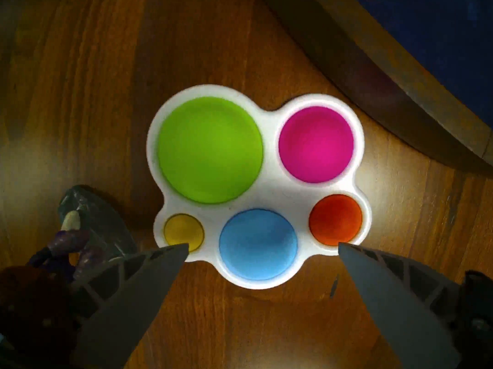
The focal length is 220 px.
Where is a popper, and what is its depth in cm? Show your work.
Location: (256, 183)
Opposite edges: (162, 193), (355, 177)
Size in pixels = √((355 − 162)² + (193 − 177)²) = 194 px
Physical size ≈ 11.5 cm
Depth = focal length × physical size / size in pixels = 220 × 11.5 / 194 = 13.0 cm
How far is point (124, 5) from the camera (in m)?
0.11
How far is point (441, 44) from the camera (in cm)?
10.9
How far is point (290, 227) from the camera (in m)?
0.13
